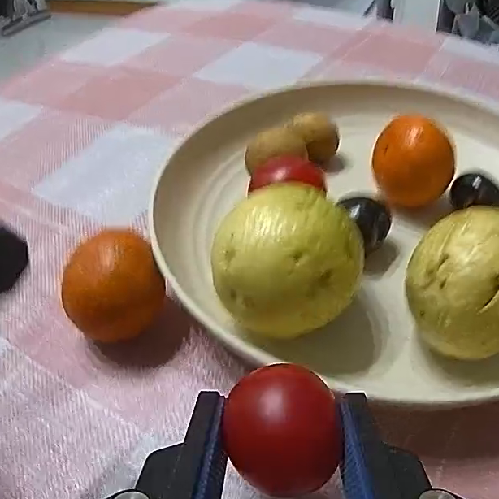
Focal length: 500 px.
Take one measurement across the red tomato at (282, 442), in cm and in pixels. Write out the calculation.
Actual size ≈ 3.1 cm
Edges: (269, 366), (292, 495)
Size in pixels = √((292 - 269)² + (495 - 366)²) = 131 px
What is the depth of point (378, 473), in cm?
8.5
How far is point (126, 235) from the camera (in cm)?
17.1
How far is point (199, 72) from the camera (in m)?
0.340
